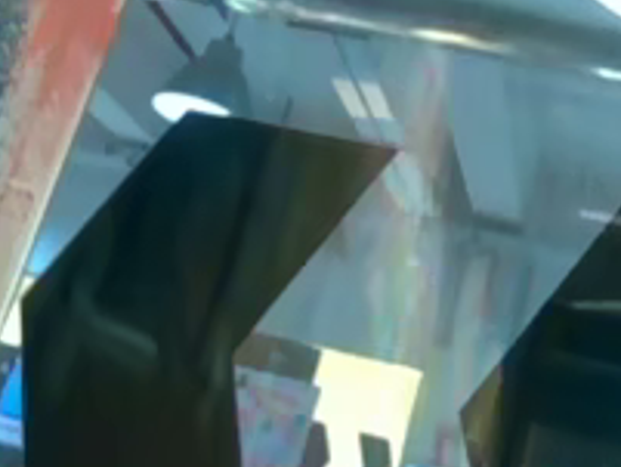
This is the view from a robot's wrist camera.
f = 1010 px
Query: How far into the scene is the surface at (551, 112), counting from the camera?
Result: It's 0.882 metres away.
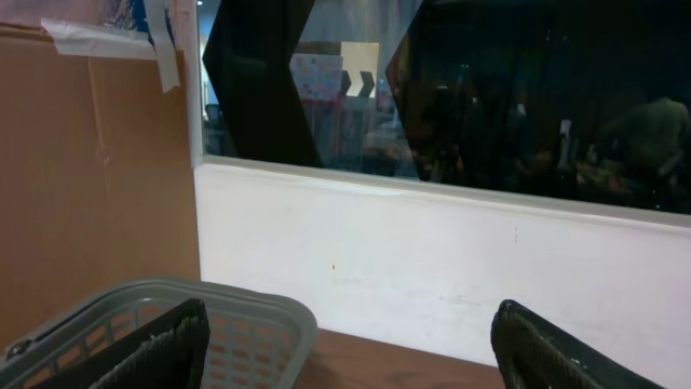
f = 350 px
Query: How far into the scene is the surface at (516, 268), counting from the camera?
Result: It's 0.688 metres away.
